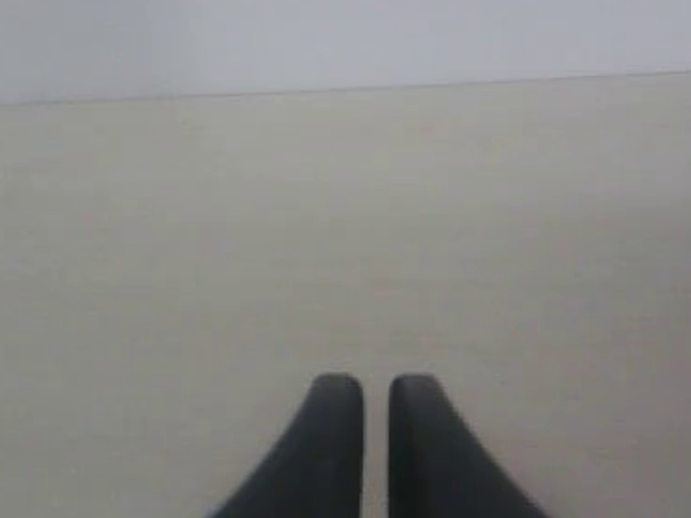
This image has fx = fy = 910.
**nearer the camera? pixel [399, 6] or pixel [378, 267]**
Pixel [378, 267] is closer to the camera.

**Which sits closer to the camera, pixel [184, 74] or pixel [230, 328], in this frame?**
Pixel [230, 328], I think.

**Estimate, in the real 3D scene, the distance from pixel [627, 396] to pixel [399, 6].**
Around 37.9 cm, point to point.

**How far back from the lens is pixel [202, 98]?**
Estimated at 72.5 cm.

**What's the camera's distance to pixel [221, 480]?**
Close to 37.7 cm.

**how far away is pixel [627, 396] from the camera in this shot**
Looks like 38.4 cm.

